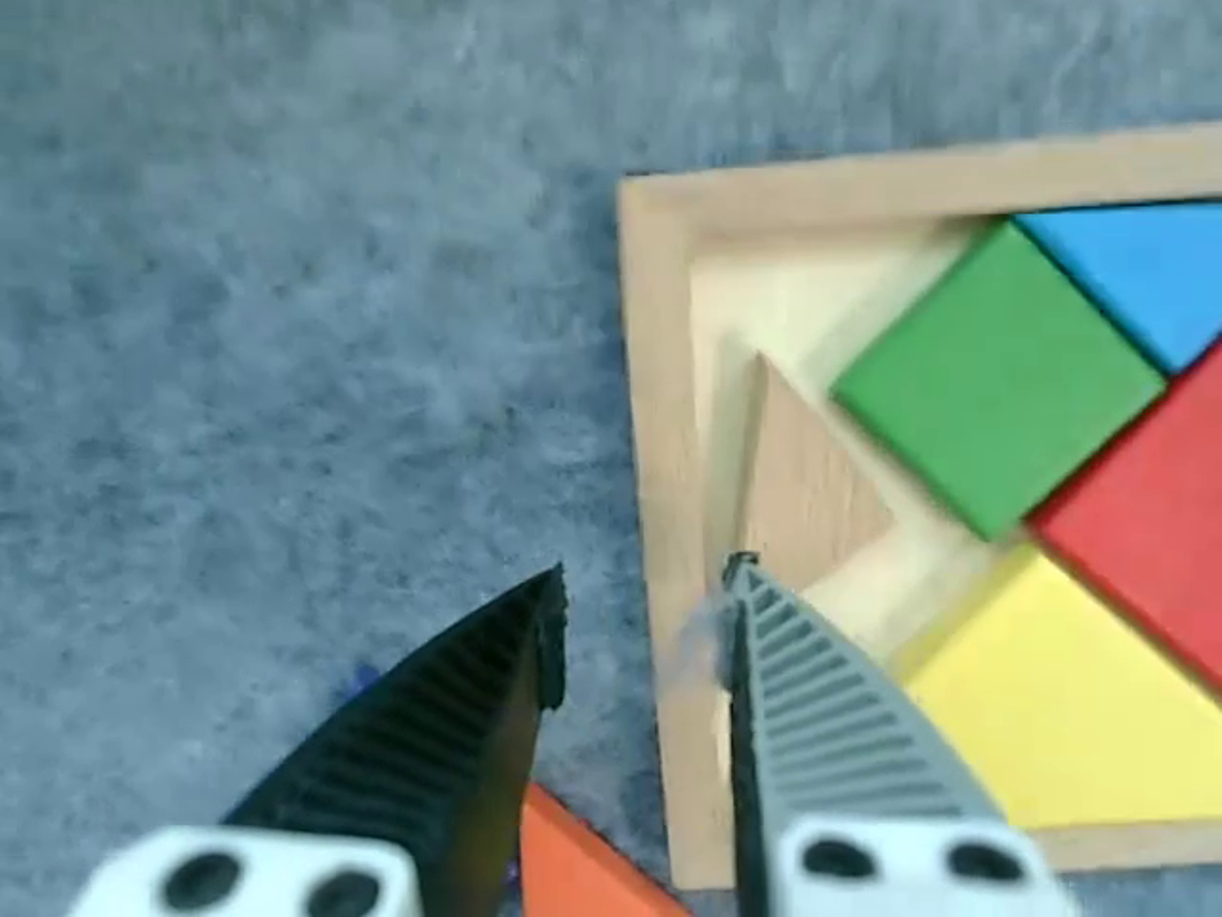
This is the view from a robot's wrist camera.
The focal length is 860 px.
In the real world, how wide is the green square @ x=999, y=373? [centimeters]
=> 3.4
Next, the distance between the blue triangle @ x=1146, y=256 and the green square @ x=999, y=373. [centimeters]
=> 2.6
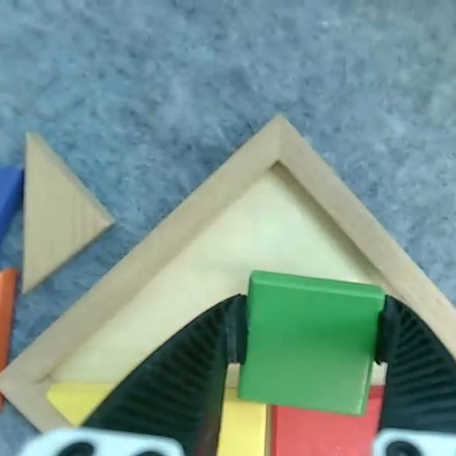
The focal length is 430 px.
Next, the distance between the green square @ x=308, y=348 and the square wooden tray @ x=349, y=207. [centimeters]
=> 4.3
